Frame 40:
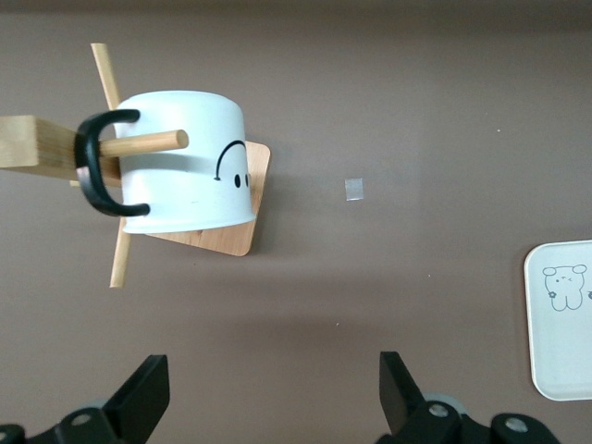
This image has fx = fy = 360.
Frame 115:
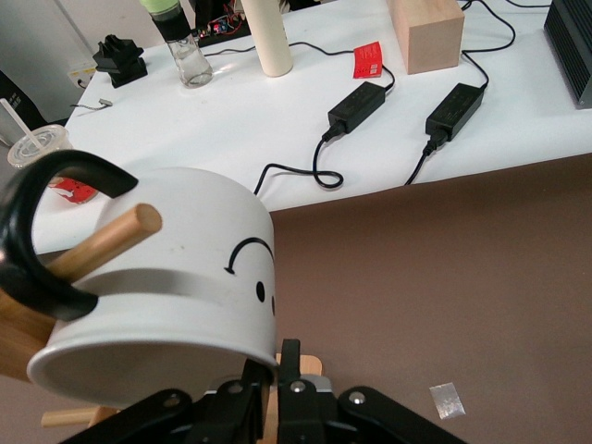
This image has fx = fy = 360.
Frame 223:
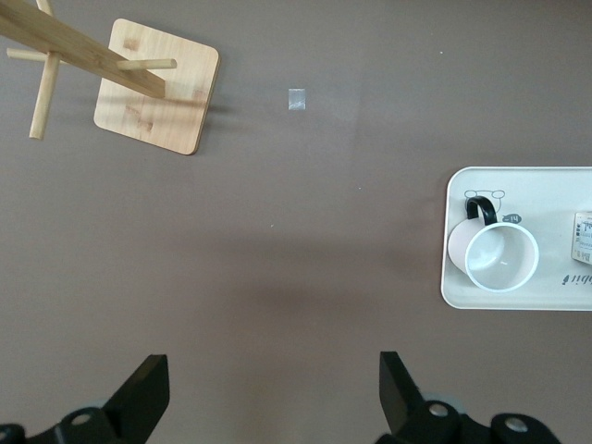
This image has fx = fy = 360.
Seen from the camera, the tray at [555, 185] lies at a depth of 20.7in.
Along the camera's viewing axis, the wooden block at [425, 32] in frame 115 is 24.6in out.
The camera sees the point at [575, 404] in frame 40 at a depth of 19.6in.
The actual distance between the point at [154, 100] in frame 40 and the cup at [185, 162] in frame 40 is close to 1.7in.
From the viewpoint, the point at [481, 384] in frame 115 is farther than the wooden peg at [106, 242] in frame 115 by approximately 9.7in.
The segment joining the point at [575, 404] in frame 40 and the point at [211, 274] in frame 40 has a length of 21.4in.
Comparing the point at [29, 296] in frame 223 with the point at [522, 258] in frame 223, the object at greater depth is the point at [29, 296] in frame 223.
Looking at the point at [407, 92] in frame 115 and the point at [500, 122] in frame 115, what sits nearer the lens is the point at [500, 122] in frame 115.
